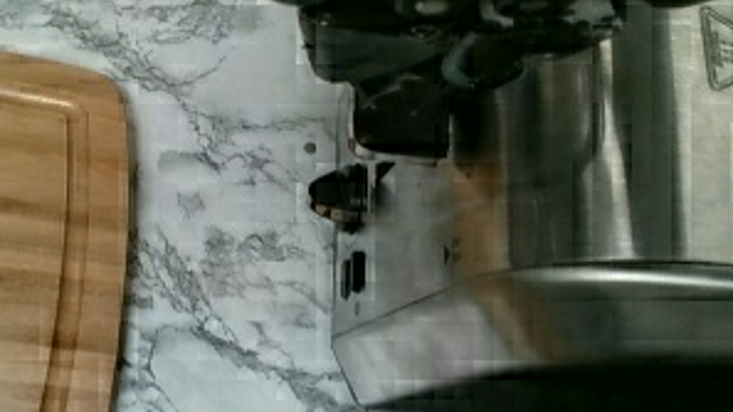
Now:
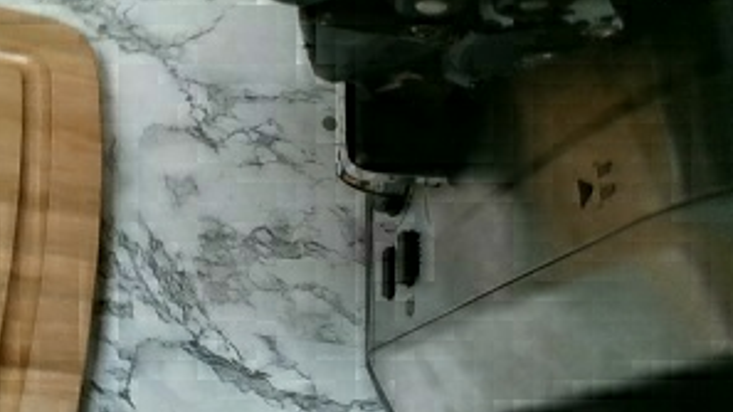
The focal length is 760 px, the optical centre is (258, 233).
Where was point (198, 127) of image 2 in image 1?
[204, 152]
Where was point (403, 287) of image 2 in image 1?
[354, 292]
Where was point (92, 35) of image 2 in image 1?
[119, 77]
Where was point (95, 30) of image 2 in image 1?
[122, 72]
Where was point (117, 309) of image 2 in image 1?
[140, 302]
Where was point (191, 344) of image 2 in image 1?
[197, 328]
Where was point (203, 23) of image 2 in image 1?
[209, 63]
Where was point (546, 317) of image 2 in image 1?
[433, 334]
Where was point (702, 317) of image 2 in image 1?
[516, 344]
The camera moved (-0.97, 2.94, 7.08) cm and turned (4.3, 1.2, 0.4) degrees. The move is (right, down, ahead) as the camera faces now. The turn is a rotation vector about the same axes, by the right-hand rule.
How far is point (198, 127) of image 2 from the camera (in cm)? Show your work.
Same point in image 1: (204, 152)
Lens distortion: small
With the camera's turn undone = (204, 152) rotated by (-4.3, -1.2, -0.4) degrees = (188, 210)
Shift in y = 210 - 127 = 83 px
Pixels from centre = 210 - 233 = -23 px
Depth = (focal length * move down - pixels from centre * move ahead) / shift = (760 * 2.94 - (-23) * 7.08) / 83 = (2234.4 - (-162.84)) / 83 = 2397.24 / 83 = 28.9 cm
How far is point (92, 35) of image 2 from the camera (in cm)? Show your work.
Same point in image 1: (119, 77)
Lens distortion: small
With the camera's turn undone = (119, 77) rotated by (-4.3, -1.2, -0.4) degrees = (103, 136)
Shift in y = 136 - 35 = 101 px
Pixels from centre = 136 - 233 = -97 px
Depth = (focal length * move down - pixels from centre * move ahead) / shift = (760 * 2.94 - (-97) * 7.08) / 101 = (2234.4 - (-686.76)) / 101 = 2921.16 / 101 = 28.9 cm
